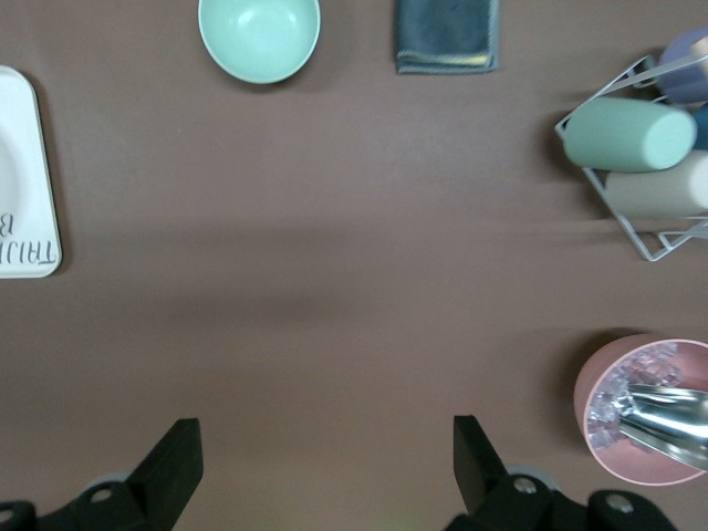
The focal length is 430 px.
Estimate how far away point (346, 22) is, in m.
0.520
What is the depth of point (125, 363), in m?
0.608
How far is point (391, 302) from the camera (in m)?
0.587
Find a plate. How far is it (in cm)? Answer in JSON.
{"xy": [30, 248], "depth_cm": 57.4}
